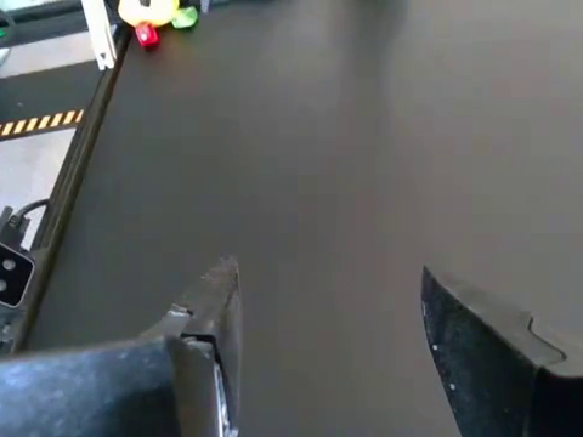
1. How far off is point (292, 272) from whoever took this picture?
0.305 m
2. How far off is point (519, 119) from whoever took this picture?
0.339 m
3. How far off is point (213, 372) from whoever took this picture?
0.062 m
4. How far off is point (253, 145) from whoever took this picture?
0.391 m
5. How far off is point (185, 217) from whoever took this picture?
0.358 m
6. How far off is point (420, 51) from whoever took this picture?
0.416 m
